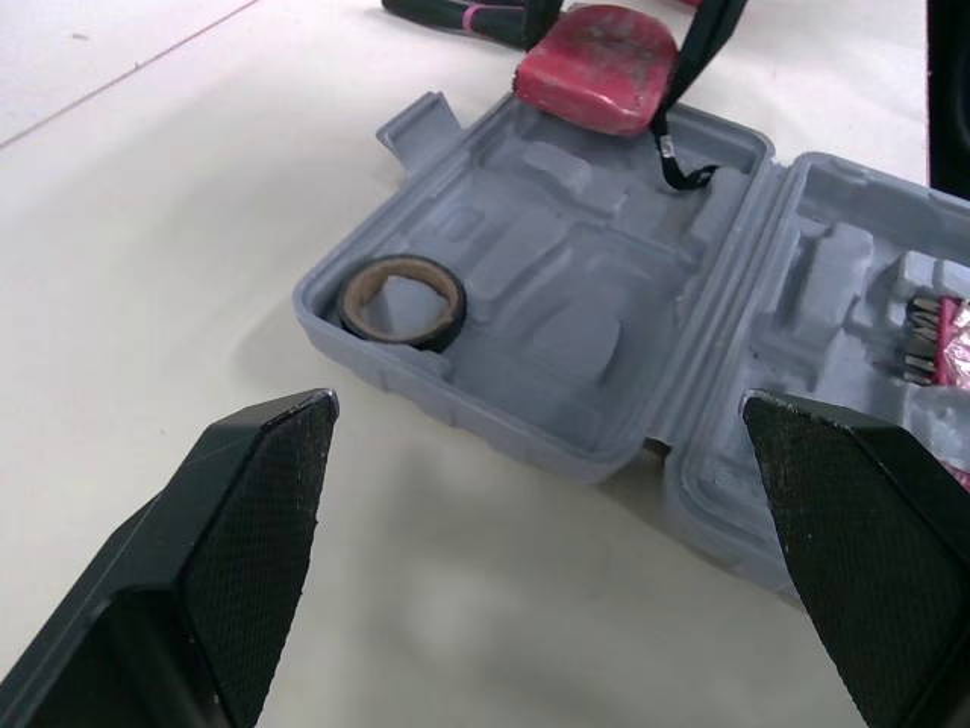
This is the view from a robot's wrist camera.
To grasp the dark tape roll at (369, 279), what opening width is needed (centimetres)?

Something like 4.3 centimetres.

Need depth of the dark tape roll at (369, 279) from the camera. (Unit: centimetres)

20.9 centimetres.

